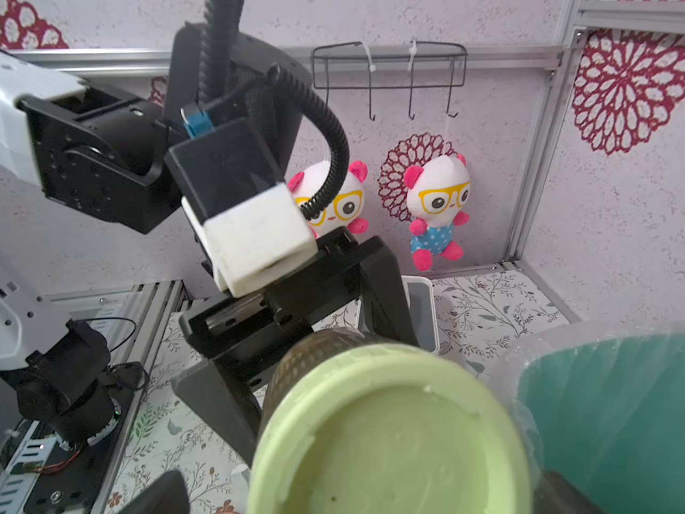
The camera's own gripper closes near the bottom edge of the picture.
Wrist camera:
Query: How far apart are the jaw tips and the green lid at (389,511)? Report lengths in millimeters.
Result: 8 millimeters.
